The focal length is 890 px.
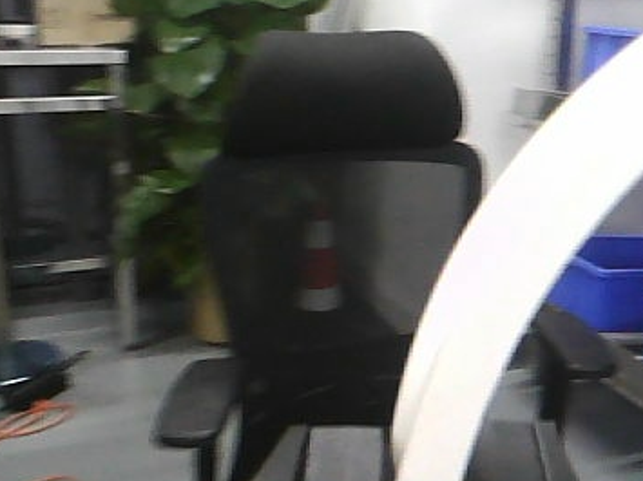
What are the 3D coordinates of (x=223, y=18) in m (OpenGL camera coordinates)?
(-0.275, 0.629, -2.587)

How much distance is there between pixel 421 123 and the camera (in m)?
1.515

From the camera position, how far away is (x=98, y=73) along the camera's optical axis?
9.486ft

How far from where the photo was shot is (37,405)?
2.530 metres

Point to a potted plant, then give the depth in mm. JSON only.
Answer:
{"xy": [214, 35], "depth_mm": 2590}

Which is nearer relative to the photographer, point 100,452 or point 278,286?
point 278,286

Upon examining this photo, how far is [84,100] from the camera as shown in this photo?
2734mm

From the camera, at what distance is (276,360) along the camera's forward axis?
1478 millimetres

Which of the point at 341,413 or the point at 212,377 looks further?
the point at 341,413

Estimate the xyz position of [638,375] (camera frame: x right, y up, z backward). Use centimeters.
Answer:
(70.3, -30.1, -195.8)

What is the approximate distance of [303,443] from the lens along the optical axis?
10.3 centimetres

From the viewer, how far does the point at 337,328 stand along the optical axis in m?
1.513

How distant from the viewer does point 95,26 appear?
8.570 ft

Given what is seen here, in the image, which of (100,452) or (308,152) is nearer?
(308,152)

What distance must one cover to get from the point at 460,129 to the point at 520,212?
150.6 centimetres

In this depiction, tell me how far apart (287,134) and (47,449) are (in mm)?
1261

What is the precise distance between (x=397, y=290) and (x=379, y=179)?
0.196 meters

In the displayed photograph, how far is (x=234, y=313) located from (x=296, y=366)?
0.453 feet
